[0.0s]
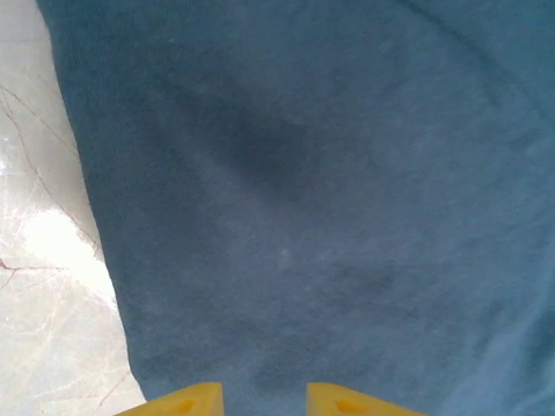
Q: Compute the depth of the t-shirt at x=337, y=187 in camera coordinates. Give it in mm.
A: 124 millimetres, roughly.
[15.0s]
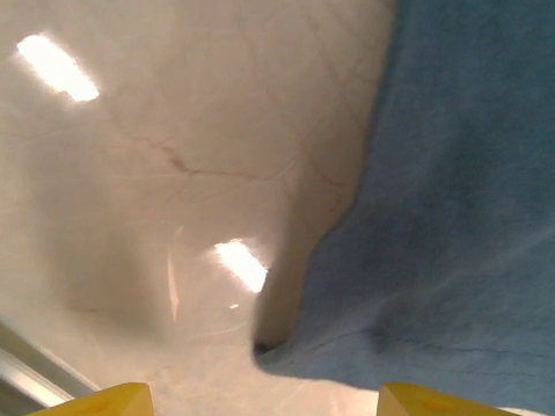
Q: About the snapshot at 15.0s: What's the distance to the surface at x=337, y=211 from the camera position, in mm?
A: 91 millimetres.
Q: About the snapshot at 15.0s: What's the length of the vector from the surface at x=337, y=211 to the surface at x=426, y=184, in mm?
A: ~17 millimetres
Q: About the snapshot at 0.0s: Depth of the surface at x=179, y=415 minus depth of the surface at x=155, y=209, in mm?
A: My estimate is -41 millimetres.
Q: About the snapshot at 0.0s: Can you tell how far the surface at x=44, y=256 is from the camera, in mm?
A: It's 110 millimetres away.
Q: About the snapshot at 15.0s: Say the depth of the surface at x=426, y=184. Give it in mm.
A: Roughly 87 millimetres.
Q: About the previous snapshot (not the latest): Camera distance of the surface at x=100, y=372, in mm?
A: The surface at x=100, y=372 sits about 125 millimetres away.
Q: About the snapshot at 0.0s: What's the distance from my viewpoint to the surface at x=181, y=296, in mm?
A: Its depth is about 123 millimetres.
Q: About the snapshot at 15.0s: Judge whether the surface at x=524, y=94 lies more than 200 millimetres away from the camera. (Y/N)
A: N
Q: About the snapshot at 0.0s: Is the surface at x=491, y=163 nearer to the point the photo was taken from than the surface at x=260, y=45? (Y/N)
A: N
